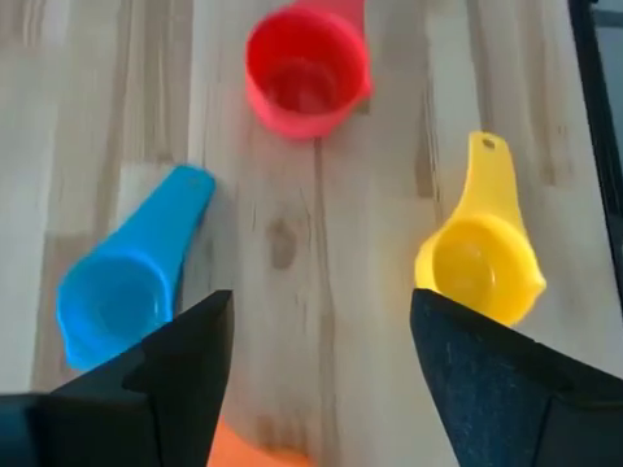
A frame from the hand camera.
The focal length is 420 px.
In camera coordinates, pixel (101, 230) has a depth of 10.5 inches.
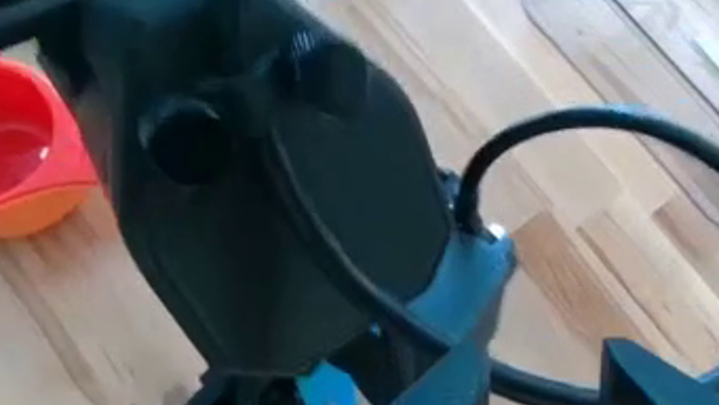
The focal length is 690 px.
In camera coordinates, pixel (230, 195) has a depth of 5.0 inches.
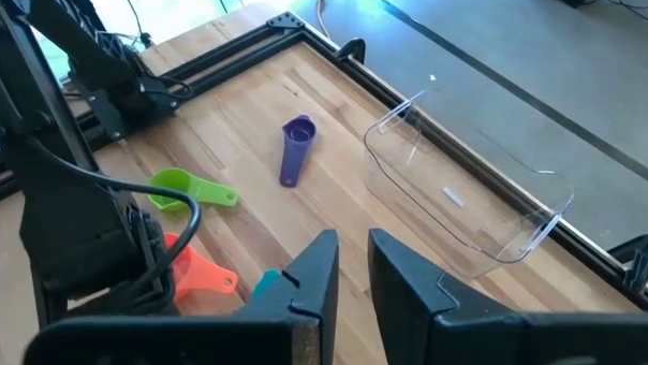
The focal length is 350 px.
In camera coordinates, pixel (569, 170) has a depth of 65.1 inches.
